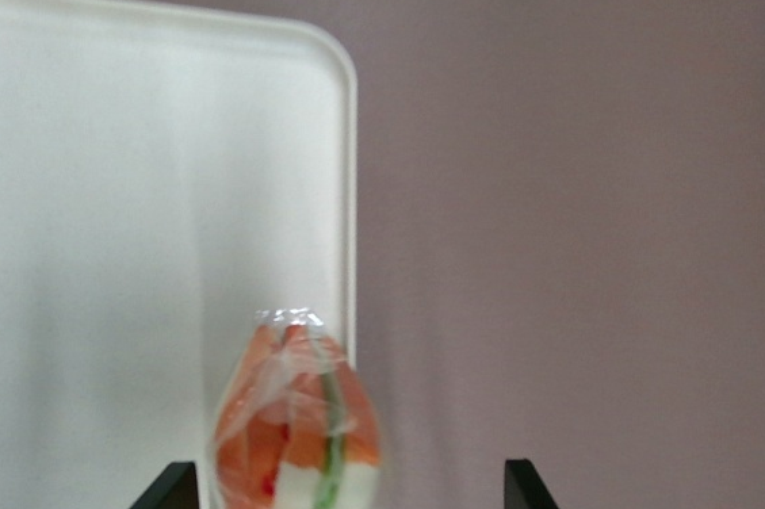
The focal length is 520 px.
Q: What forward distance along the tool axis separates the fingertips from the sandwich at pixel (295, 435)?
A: 0.5 inches
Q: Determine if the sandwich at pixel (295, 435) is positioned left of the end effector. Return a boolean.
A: true
